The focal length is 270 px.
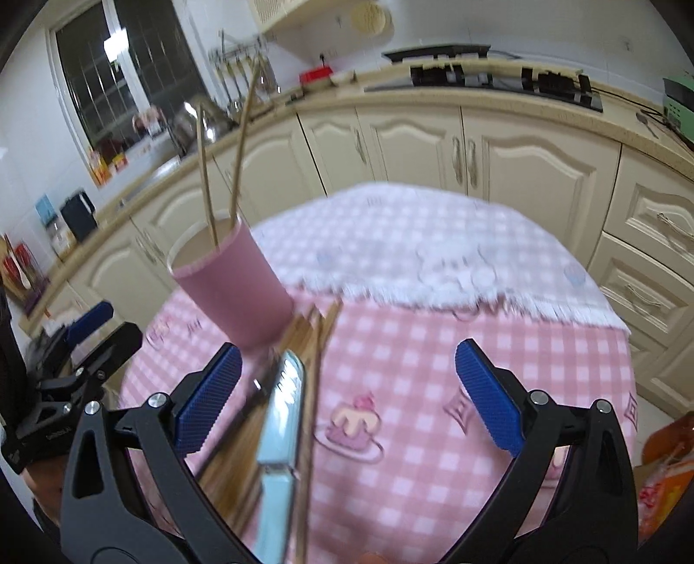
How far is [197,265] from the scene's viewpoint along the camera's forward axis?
0.179m

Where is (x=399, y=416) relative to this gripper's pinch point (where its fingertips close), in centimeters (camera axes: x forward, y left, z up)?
(3.9, -3.5, -7.0)

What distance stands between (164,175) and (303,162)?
2.182ft

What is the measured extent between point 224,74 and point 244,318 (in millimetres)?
1698

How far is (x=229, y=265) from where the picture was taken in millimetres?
195

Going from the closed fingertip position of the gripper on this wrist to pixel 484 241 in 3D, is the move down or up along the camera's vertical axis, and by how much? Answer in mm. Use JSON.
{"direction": "up", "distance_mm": 64}

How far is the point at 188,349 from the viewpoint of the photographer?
0.881ft

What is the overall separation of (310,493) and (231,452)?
7.8cm

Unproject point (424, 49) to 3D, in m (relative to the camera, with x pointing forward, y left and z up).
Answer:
(0.588, -0.226, 0.660)

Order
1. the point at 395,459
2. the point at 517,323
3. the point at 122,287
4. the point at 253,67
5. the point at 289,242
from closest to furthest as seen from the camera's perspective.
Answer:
the point at 395,459, the point at 517,323, the point at 289,242, the point at 122,287, the point at 253,67

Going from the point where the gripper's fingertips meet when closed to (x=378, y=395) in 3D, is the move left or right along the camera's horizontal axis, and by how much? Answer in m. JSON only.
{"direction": "right", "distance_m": 0.020}

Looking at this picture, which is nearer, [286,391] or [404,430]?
[404,430]

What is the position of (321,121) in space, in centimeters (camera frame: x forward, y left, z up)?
(100.3, 12.0, 61.1)

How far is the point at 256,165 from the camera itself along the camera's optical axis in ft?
3.545

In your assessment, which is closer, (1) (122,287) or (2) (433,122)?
(2) (433,122)

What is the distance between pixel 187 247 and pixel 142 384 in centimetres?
20.1

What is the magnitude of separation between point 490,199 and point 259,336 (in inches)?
26.90

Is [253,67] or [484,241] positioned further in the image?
[253,67]

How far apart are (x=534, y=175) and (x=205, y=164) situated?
0.656m

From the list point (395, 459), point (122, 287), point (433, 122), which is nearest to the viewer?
point (395, 459)

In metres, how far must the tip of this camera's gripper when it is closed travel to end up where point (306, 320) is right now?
0.136

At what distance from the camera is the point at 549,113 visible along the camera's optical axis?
36.8 centimetres

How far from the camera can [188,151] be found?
41.45 inches

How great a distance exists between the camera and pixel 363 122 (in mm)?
837

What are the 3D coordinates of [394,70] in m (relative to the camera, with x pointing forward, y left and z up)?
(1.133, -0.241, 1.048)

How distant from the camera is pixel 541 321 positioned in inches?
7.13

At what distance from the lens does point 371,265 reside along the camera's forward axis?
0.933 ft
